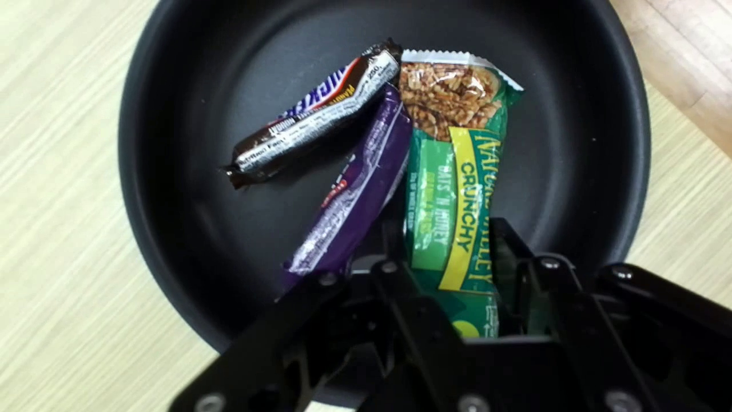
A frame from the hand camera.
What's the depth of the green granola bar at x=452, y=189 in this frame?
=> 0.158m.
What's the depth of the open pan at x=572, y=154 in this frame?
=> 0.266m.
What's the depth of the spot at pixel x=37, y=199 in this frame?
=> 0.279m.
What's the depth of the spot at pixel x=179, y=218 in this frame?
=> 0.248m.
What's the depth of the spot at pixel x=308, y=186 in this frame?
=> 0.275m.
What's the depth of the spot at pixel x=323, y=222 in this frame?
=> 0.247m.
